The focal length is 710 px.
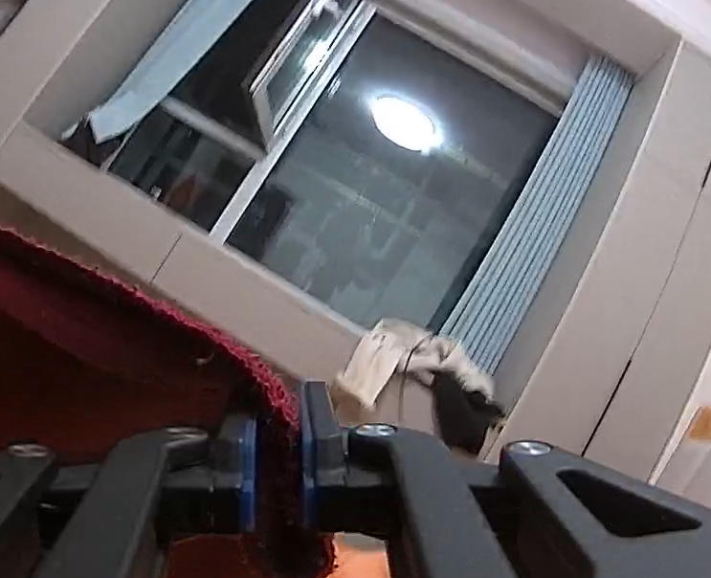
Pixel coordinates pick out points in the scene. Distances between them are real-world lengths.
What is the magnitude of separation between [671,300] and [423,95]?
1492 mm

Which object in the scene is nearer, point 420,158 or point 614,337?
point 614,337

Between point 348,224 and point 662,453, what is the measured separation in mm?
1579

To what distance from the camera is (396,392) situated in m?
2.010

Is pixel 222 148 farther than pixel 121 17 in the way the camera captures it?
Yes

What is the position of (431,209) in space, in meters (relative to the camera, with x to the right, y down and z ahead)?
(0.327, -0.340, 3.040)

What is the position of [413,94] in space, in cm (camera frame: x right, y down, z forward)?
(26.9, -86.3, 309.2)

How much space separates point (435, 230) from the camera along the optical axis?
3.027 m

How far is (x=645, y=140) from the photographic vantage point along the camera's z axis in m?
2.267

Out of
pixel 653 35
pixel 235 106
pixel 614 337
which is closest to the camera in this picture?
pixel 614 337

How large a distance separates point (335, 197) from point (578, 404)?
4.619 ft

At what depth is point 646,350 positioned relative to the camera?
2116 millimetres

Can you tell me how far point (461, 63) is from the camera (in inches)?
122.44

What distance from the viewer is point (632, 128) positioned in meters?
2.470

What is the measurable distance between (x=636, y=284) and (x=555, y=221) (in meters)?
0.548

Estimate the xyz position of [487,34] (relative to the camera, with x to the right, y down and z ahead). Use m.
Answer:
(0.596, -1.102, 2.952)

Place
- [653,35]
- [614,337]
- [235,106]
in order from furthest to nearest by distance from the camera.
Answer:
[235,106] → [653,35] → [614,337]

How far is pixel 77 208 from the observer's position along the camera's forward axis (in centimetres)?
208.3

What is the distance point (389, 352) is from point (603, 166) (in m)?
1.231

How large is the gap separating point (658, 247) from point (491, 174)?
1.053 metres

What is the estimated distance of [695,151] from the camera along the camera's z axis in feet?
7.465

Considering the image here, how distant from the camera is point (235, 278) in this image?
2.075 meters

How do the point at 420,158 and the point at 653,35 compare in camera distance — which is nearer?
the point at 653,35
